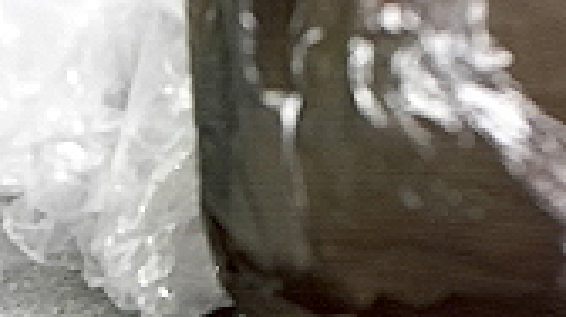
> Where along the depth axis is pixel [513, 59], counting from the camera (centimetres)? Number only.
7
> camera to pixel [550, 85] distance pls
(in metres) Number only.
0.07
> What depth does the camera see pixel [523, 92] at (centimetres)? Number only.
7
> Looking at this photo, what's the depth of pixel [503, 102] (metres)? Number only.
0.06
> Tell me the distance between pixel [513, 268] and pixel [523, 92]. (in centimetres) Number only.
4
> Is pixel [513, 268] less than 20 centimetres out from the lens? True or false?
true
